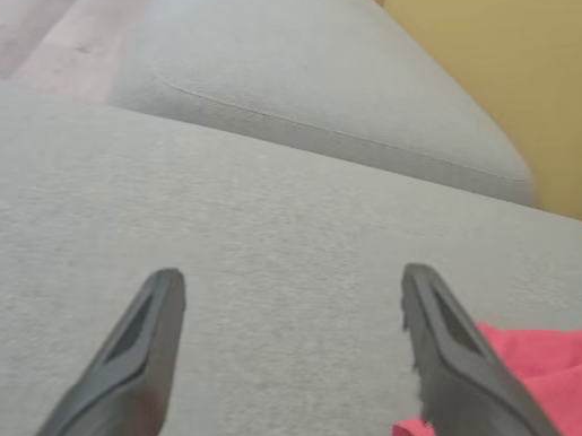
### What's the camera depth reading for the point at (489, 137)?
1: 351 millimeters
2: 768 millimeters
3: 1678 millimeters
2

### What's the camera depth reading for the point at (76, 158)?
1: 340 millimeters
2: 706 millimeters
1

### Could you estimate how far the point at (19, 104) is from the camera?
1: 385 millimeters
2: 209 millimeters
1

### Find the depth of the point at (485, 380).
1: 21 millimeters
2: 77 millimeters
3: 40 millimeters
2

